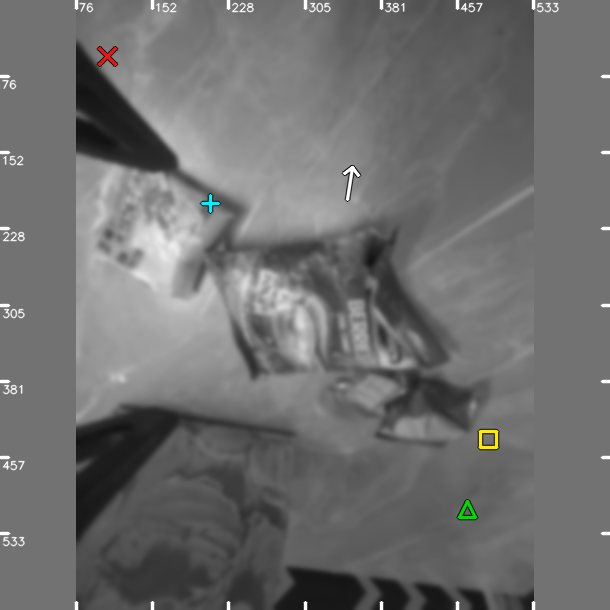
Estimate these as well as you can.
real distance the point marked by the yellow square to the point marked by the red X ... 453mm
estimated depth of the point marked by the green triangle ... 366mm
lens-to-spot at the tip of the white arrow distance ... 170mm
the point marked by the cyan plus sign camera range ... 177mm
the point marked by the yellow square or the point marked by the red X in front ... the point marked by the red X
